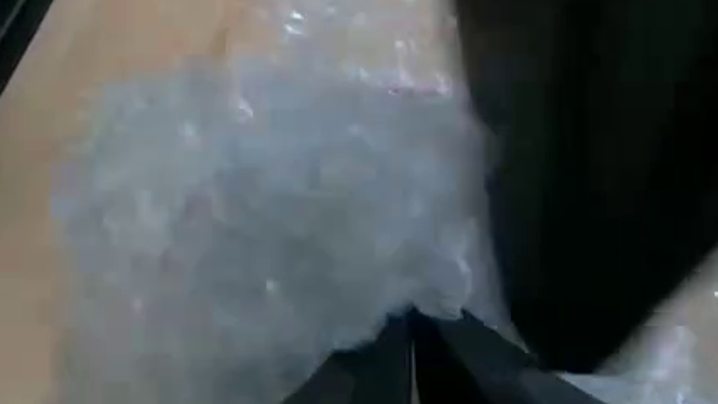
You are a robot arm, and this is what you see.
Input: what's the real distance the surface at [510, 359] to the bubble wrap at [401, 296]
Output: 2.9 cm
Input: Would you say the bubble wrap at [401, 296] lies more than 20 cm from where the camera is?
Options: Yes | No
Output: No
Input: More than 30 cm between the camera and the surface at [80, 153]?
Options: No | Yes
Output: No
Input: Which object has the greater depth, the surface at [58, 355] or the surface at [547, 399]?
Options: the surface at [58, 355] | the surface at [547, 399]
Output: the surface at [58, 355]
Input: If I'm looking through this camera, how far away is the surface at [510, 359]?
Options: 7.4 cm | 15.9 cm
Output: 7.4 cm
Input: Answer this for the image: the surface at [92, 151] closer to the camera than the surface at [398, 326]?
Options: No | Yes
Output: No
